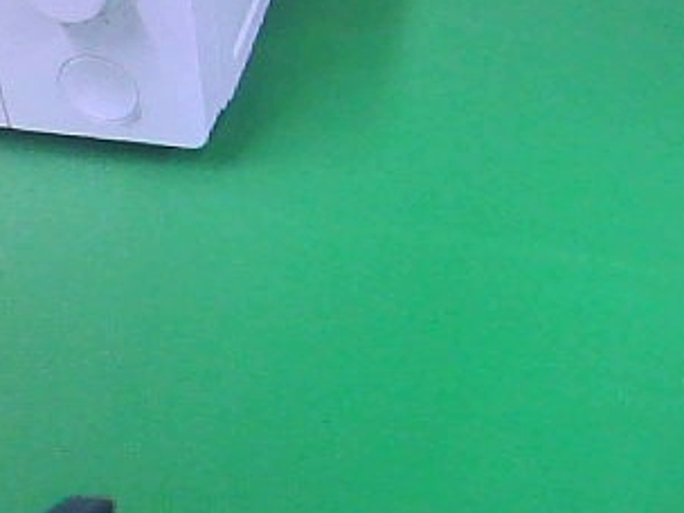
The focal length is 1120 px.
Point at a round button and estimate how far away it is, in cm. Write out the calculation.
Location: (95, 84)
Edges: (61, 88), (138, 88)
Apparent size = 138 - 61 = 77 px
Physical size: about 3.5 cm
Distance from the camera = focal length * physical size / apparent size = 1120 * 3.5 / 77 = 50.9 cm
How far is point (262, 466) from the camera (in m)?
0.424
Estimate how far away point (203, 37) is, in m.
0.499
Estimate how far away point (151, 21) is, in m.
0.481
